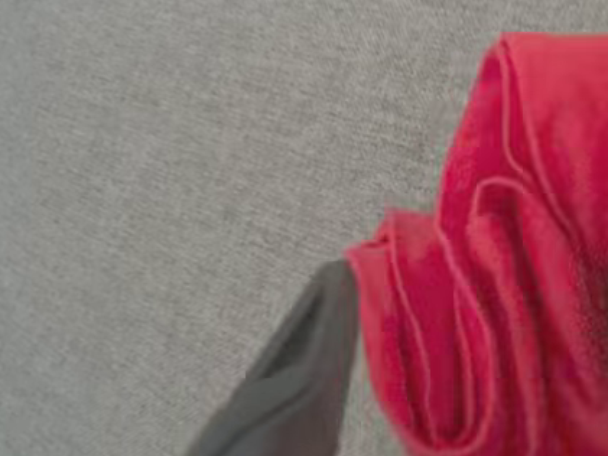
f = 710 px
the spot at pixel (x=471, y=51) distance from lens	13.5 cm.
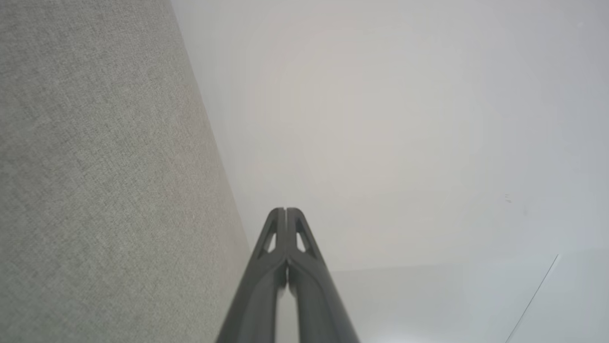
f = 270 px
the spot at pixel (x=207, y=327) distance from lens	30.0 cm.
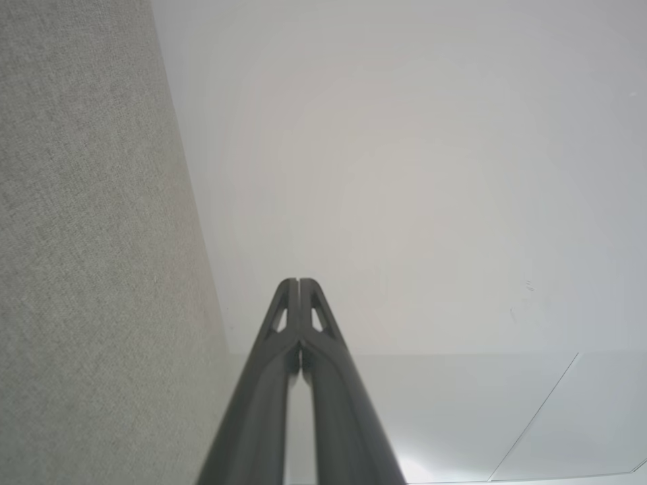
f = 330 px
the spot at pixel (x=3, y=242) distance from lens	13.6 cm.
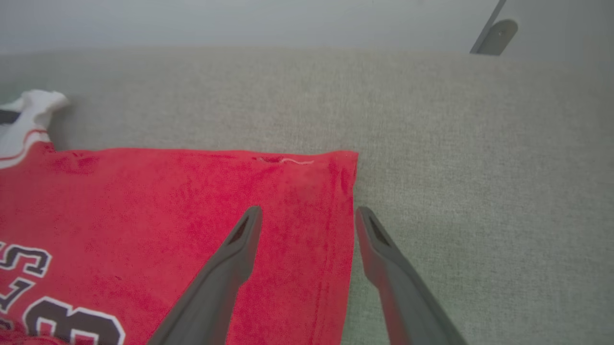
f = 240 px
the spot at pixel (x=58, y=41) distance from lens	47.7 cm.
